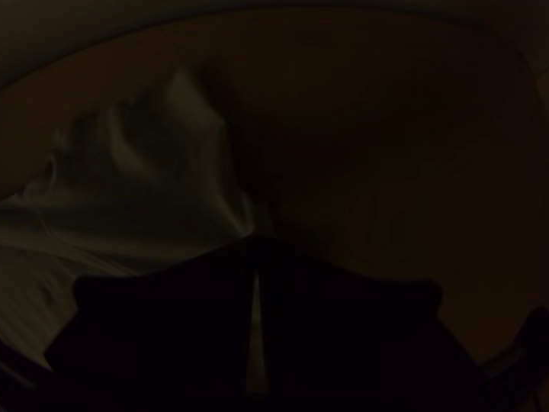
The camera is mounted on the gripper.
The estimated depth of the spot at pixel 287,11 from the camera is 7.3 inches.
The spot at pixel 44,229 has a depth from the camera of 6.2 inches.
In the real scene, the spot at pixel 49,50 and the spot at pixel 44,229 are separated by 9.5 inches, point to point.
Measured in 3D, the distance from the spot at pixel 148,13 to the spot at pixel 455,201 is 13.5 inches.
